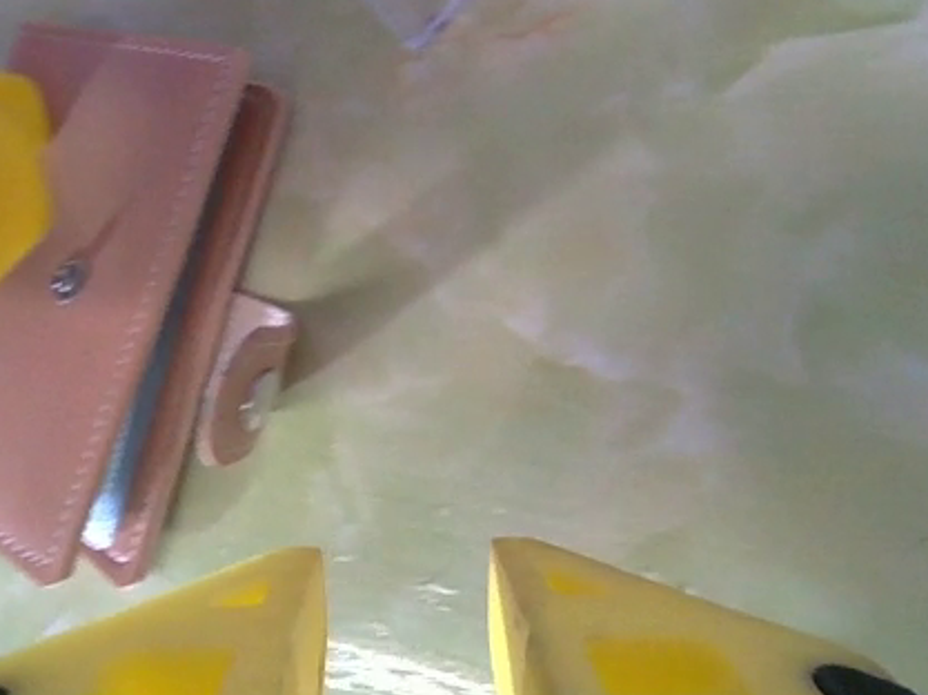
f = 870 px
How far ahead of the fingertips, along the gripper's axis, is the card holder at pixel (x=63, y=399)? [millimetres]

Approximately 68mm.

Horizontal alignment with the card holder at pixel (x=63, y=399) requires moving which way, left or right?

Left.

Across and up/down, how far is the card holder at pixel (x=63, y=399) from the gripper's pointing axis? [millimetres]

Left: 64mm, then down: 24mm.

